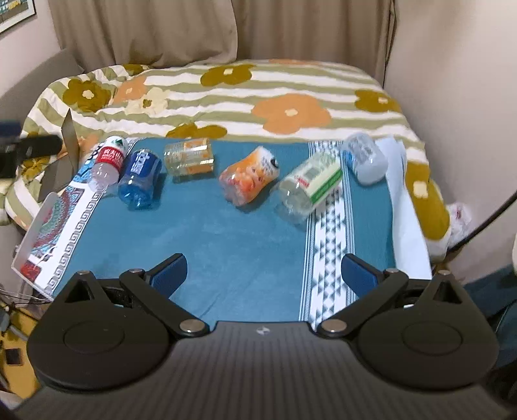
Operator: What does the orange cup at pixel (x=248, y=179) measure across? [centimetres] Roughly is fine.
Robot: 6 centimetres
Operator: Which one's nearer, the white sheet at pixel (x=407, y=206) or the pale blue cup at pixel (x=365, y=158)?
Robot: the white sheet
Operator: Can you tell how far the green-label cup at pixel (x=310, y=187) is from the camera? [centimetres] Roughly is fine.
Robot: 32 centimetres
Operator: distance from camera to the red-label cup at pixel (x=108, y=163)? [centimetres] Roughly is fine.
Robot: 38 centimetres
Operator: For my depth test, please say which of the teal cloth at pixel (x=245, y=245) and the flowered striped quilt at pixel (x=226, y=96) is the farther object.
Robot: the flowered striped quilt
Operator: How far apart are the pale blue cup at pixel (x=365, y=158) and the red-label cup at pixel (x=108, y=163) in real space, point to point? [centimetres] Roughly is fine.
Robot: 45 centimetres
